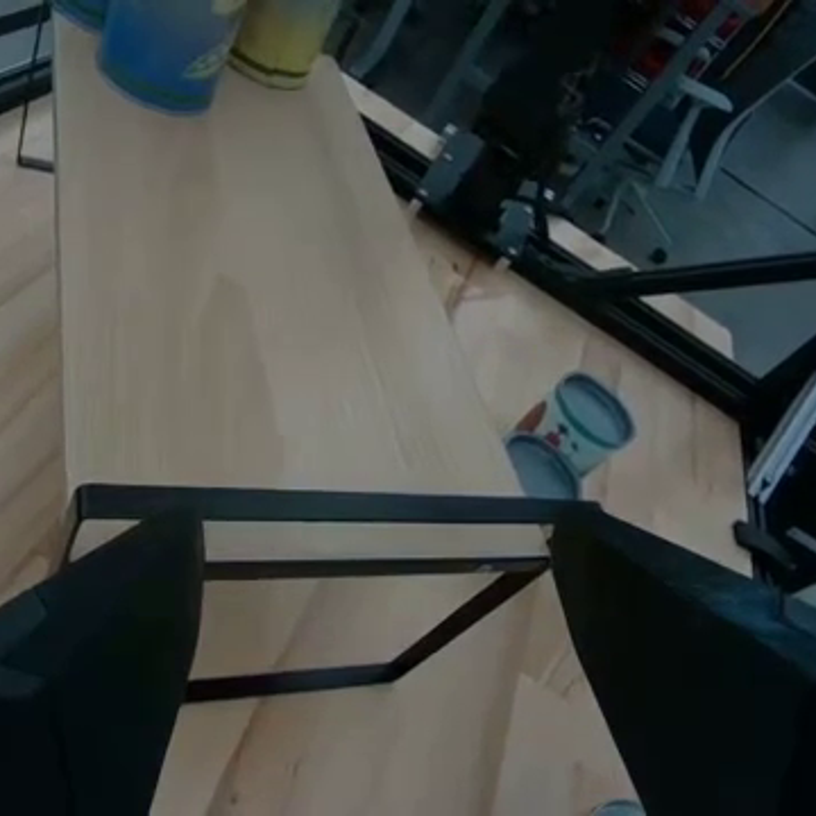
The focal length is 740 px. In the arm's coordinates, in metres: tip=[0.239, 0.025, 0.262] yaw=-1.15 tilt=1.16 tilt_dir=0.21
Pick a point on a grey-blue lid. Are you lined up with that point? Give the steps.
Grey-blue lid: pixel (595, 409)
Where the gripper would land if lowered straight down: below the image
Gap right in the image ≈ 0.282 m
Gap up in the image ≈ 0.301 m
Image right, in the arm's axes = (cos(yaw), sin(yaw)) = (cos(-1.15), sin(-1.15)) = (0.408, -0.913)
Image up, in the arm's axes = (-sin(yaw), cos(yaw)) = (0.913, 0.408)
Move = gap right × image right + gap up × image up = 0.282 × (0.408, -0.913) + 0.301 × (0.913, 0.408) = (0.390, -0.135) m
New position = tip + move = (0.239, 0.025) + (0.390, -0.135) = (0.629, -0.110) m
Distance to move = √(0.390² + (-0.135)²) = 0.413 m
Lined up (within 0.02 m)? 0.413 ≥ 0.02, so no
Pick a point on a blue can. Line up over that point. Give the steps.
Blue can: pixel (166, 35)
Where the gripper would land if lowered straight down: below the image
Gap right in the image ≈ -0.064 m
Gap up in the image ≈ 0.317 m
Image right, in the arm's axes = (cos(yaw), sin(yaw)) = (cos(-1.15), sin(-1.15)) = (0.408, -0.913)
Image up, in the arm's axes = (-sin(yaw), cos(yaw)) = (0.913, 0.408)
Move = gap right × image right + gap up × image up = -0.064 × (0.408, -0.913) + 0.317 × (0.913, 0.408) = (0.263, 0.188) m
New position = tip + move = (0.239, 0.025) + (0.263, 0.188) = (0.502, 0.213) m
Distance to move = √(0.263² + 0.188²) = 0.323 m
Lined up already (within 0.02 m)? 0.323 ≥ 0.02, so no
